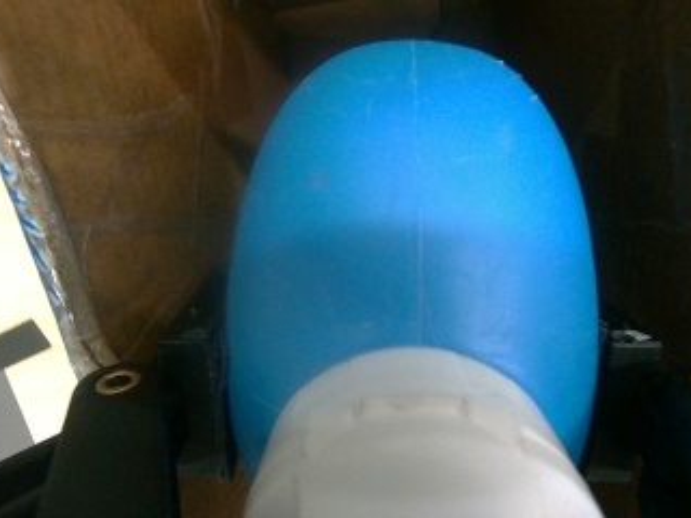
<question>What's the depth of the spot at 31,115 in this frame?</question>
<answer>6.0 cm</answer>
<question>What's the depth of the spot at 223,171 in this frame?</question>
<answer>9.7 cm</answer>
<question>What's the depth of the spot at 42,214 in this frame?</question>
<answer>6.1 cm</answer>
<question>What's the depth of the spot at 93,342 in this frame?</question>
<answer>6.8 cm</answer>
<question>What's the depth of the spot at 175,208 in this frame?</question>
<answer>9.3 cm</answer>
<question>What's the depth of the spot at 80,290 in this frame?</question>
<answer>6.6 cm</answer>
